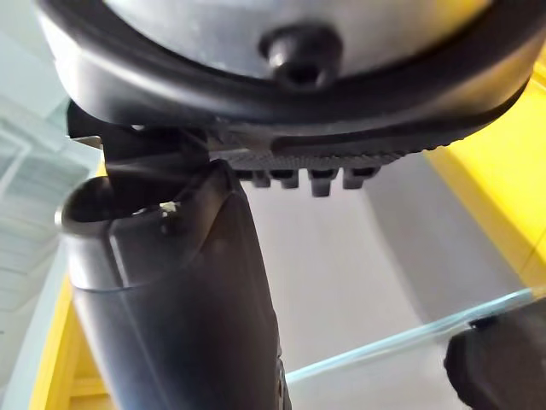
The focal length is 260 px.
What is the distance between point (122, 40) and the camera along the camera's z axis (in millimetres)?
47

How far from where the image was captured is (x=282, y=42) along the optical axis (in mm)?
46

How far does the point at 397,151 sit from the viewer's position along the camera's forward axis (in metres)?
0.069

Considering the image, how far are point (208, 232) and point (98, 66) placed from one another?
0.132ft

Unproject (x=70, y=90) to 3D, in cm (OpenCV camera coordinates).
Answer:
(-4.9, -2.8, 6.0)

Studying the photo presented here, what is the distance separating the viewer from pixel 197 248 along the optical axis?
5.8cm

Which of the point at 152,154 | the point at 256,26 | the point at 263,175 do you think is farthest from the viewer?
the point at 263,175

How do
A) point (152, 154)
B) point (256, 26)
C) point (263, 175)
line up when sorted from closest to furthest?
point (256, 26)
point (152, 154)
point (263, 175)

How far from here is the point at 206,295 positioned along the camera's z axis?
0.060m

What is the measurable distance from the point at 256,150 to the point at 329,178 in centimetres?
3.9

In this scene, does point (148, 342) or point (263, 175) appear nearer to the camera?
point (148, 342)

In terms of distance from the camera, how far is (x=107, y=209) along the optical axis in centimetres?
6.9

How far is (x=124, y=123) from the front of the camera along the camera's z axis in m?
0.063

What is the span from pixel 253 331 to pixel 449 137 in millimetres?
73

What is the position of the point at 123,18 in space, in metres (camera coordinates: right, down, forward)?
(-0.028, -0.035, 0.046)

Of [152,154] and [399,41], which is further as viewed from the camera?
[152,154]

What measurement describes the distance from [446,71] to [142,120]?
0.066 meters

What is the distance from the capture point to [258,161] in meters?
0.085

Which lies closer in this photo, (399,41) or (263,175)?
(399,41)

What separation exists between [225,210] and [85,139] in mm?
46

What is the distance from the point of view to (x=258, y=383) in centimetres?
7.5

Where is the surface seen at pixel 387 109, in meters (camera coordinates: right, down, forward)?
(0.023, -0.021, 0.055)
